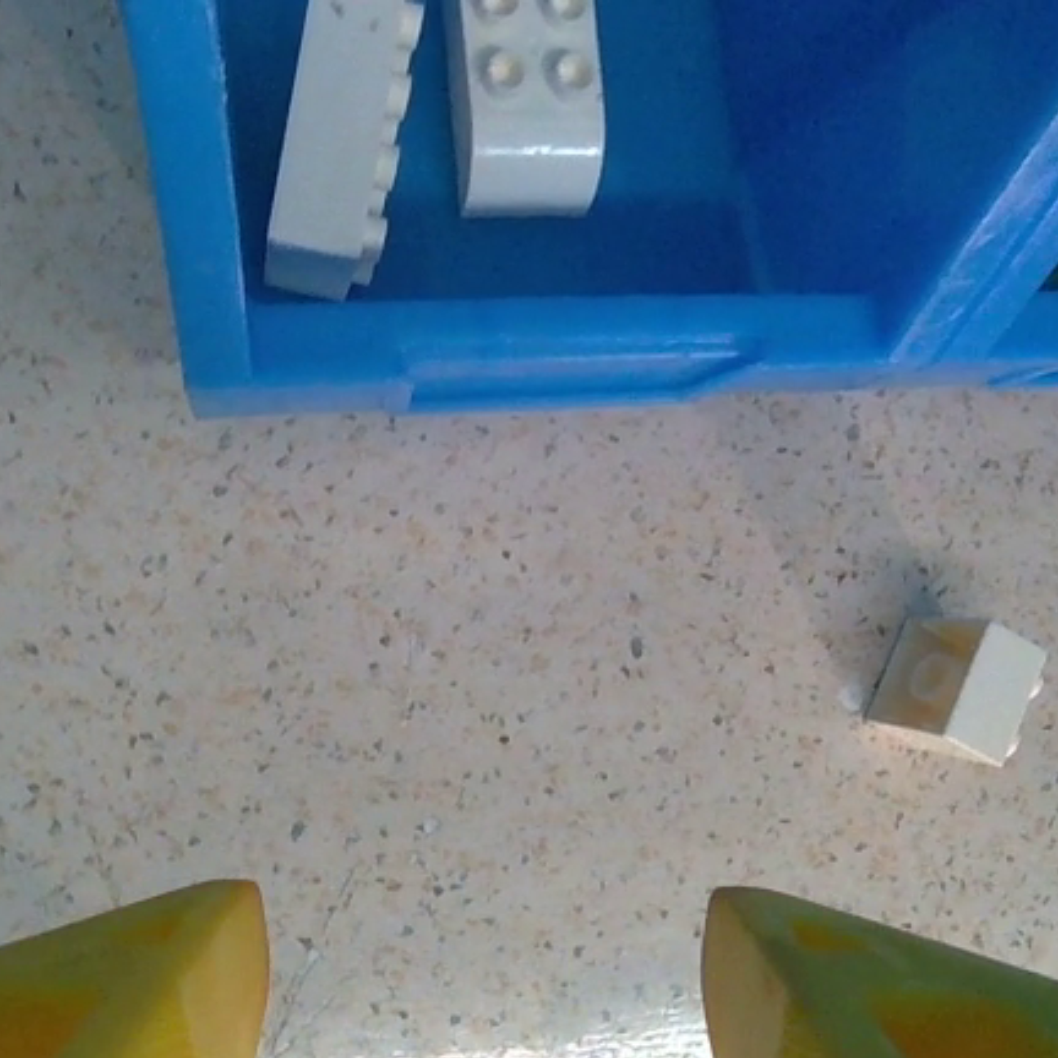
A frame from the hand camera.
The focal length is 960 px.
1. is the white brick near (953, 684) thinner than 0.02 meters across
no
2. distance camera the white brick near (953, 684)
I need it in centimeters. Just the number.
23.2
